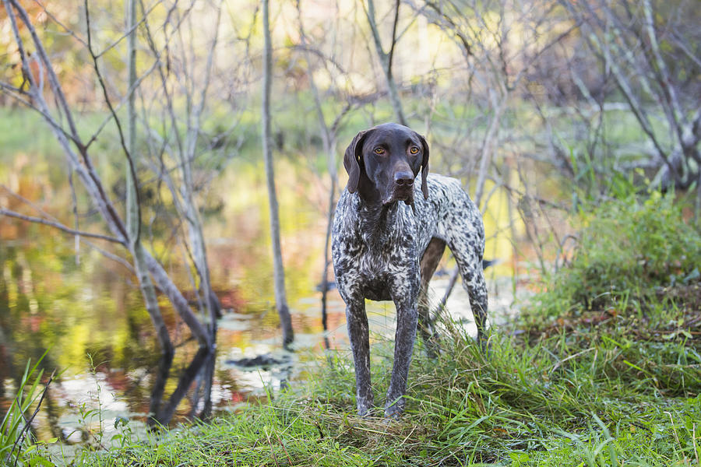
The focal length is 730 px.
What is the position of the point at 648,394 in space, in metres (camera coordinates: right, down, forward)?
(1.68, 0.91, 4.11)

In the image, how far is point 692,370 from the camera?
4.17 m

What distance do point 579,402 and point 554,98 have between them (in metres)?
5.99

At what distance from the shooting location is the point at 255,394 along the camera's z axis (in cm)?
507

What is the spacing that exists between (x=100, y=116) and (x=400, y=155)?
1221cm

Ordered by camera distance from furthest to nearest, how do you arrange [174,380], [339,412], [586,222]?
[586,222]
[174,380]
[339,412]

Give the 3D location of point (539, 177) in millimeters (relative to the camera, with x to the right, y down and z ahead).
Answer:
(3681, -1085, 14188)

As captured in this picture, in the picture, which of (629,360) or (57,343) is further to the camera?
(57,343)

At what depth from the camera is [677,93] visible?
921 centimetres

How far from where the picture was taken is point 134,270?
6758mm

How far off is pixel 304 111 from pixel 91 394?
3.51 metres

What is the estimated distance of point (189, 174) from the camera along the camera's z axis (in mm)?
6125

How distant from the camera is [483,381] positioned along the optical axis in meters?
3.72

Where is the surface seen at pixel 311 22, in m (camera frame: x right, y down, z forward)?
(-0.42, -2.30, 7.95)

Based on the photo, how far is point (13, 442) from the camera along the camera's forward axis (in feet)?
10.1

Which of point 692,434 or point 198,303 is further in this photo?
point 198,303

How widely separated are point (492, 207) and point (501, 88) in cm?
663

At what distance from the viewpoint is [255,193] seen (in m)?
14.8

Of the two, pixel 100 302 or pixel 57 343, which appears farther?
pixel 100 302

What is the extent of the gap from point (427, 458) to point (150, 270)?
3.22 metres

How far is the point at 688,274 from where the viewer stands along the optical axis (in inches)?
233

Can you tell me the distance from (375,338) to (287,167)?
14136mm

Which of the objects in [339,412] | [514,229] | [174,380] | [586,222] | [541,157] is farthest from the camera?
[541,157]
